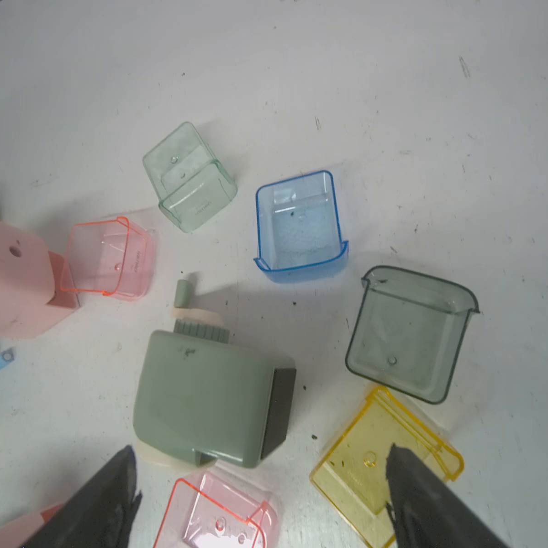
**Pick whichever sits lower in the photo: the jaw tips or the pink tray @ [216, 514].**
the pink tray @ [216, 514]

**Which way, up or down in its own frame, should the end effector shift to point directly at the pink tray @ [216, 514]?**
down

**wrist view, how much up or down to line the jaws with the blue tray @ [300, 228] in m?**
0.024 meters up

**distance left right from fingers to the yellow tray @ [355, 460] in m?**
0.059 meters to the right

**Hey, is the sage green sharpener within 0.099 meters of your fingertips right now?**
yes

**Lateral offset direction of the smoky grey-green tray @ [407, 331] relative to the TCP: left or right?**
right

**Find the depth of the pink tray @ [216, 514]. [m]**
~0.191 meters

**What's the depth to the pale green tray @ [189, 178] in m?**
~0.213 meters

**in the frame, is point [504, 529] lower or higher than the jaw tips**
lower

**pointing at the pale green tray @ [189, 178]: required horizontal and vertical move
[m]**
0.041 meters to the left; 0.053 meters up

